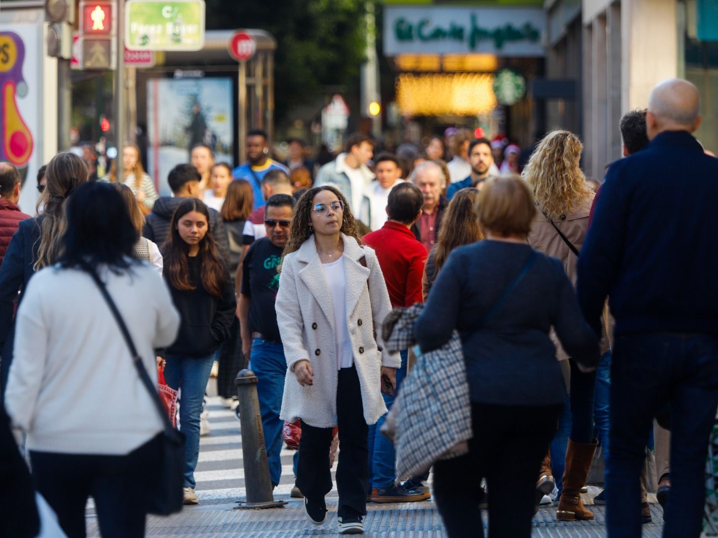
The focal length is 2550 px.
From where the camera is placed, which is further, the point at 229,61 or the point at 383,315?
the point at 229,61

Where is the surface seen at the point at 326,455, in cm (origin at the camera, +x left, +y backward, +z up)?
(18, -1376, -101)

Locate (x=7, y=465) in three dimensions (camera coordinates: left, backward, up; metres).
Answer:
(1.06, -7.71, -0.59)

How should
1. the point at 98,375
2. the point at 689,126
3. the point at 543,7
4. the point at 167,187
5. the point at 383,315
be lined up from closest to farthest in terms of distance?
the point at 98,375, the point at 689,126, the point at 383,315, the point at 167,187, the point at 543,7

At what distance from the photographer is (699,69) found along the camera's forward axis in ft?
98.6

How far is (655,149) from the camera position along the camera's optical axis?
10.2 metres

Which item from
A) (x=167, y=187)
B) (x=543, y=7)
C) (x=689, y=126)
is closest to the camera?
(x=689, y=126)

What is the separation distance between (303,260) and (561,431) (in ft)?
7.29

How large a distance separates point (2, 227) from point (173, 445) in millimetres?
7154

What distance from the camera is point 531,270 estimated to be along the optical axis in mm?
9395

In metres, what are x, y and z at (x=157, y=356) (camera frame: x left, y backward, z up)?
(1.28, -16.26, -0.56)

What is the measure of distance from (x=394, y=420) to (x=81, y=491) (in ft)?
4.75

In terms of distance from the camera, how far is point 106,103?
56.2 m

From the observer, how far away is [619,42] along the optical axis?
3534 centimetres

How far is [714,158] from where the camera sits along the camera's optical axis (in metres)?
10.5

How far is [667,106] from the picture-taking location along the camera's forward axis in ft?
33.6

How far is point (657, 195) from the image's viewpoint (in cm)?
996

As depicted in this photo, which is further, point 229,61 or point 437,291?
point 229,61

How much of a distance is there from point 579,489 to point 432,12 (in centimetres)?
4590

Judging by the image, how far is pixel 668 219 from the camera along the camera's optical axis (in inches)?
391

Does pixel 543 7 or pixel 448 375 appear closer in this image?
pixel 448 375

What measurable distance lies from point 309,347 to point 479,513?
12.7ft

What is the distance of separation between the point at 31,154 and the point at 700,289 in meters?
19.2
